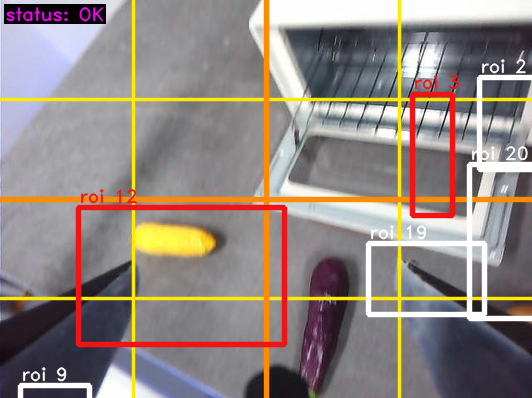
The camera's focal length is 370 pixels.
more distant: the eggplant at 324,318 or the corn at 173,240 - The corn
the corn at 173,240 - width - 4cm
